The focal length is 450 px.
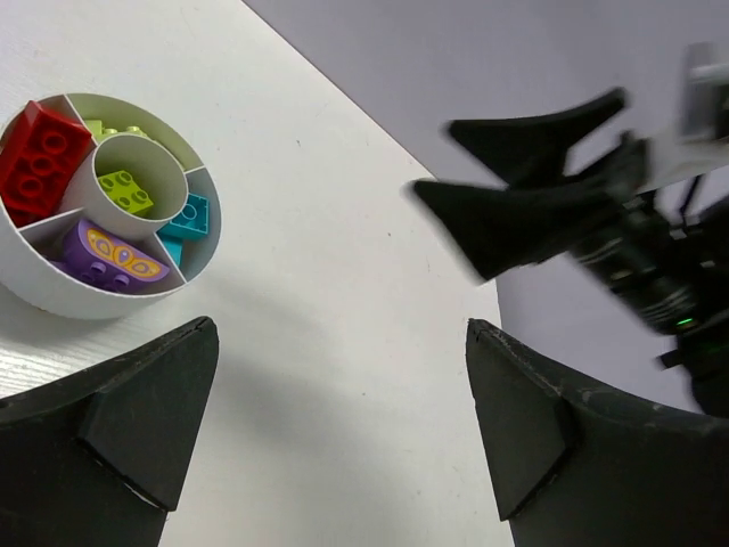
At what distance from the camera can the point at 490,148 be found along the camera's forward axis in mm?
324

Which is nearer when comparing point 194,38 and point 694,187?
point 694,187

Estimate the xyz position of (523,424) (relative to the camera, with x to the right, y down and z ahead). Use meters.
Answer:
(0.036, 0.032, 0.096)

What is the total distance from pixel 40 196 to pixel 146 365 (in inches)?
9.61

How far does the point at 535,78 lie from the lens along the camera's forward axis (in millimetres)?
711

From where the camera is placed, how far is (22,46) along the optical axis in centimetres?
37.1

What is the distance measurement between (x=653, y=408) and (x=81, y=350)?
373 mm

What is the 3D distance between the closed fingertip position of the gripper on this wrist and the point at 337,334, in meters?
0.41

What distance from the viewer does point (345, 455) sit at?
51.1 centimetres

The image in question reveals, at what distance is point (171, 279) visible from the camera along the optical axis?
0.31 m

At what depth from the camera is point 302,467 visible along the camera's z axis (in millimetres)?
461

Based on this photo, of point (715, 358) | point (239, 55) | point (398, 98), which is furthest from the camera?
point (398, 98)

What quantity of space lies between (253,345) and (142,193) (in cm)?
20.1

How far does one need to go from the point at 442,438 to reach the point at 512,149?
480 mm

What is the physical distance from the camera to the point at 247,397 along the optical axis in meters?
0.44

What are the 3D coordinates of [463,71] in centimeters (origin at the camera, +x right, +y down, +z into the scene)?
(17.0, -32.7, 70.5)

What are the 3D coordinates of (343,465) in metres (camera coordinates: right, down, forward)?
(-0.014, 0.212, 0.504)

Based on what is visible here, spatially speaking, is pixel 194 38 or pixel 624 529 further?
pixel 194 38

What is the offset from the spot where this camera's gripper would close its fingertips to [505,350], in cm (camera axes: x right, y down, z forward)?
(4.2, 0.1, -3.9)

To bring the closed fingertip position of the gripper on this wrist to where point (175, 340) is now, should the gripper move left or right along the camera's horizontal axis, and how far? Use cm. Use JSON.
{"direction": "left", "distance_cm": 4.3}

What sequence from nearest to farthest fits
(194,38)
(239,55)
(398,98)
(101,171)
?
1. (101,171)
2. (194,38)
3. (239,55)
4. (398,98)

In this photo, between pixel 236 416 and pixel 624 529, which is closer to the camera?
pixel 624 529

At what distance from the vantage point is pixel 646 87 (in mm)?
718

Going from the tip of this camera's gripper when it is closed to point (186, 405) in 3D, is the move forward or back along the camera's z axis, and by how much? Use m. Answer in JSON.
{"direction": "back", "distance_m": 0.027}

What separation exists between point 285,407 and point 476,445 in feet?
1.34

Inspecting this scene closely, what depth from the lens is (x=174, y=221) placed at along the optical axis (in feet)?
1.14

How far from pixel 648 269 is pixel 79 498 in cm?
29.9
